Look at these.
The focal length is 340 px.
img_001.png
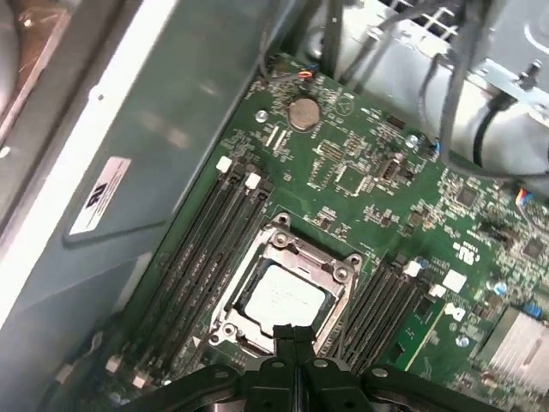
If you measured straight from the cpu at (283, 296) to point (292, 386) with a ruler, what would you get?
130 mm
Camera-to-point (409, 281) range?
225 mm
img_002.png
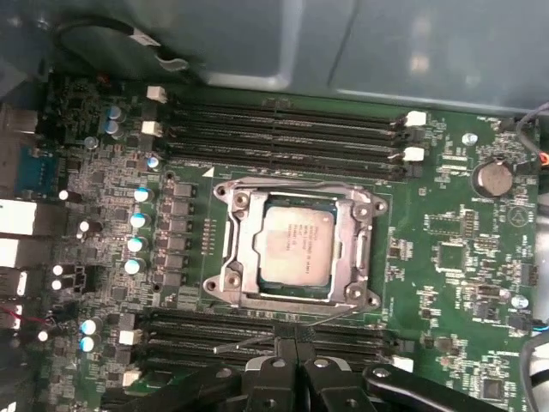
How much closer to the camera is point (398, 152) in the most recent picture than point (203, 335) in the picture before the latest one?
37 mm
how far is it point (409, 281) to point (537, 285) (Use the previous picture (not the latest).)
94 mm
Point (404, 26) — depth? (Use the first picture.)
234 mm
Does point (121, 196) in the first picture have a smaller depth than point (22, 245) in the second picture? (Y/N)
Y
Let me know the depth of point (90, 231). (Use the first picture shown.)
128 mm
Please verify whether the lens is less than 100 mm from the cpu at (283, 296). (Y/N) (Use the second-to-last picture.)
N
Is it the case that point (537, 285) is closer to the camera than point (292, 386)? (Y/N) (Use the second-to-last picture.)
N
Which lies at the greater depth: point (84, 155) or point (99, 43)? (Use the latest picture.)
point (84, 155)
